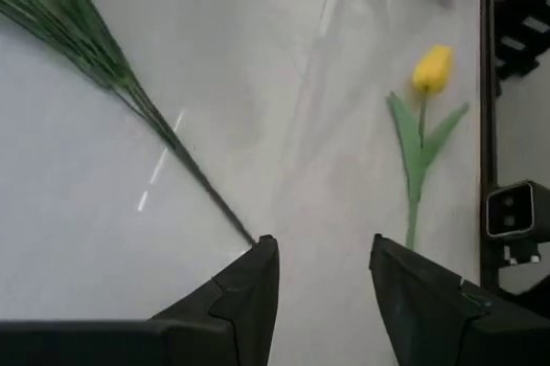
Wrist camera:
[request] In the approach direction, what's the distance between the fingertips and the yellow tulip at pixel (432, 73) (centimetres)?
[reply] 24.0 centimetres
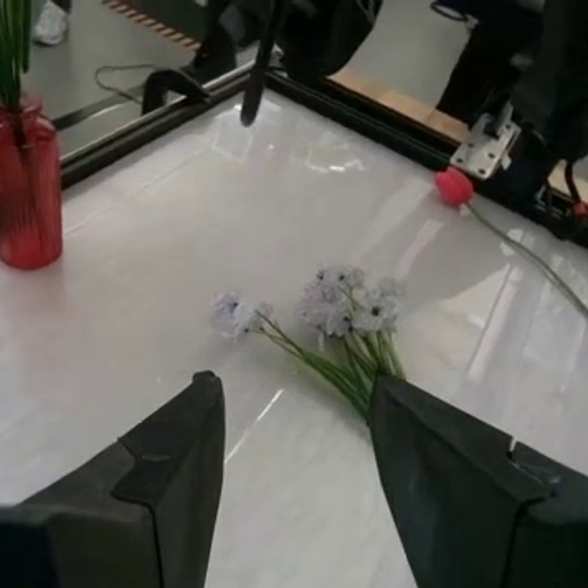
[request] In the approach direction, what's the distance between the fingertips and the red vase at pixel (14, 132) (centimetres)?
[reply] 26.0 centimetres
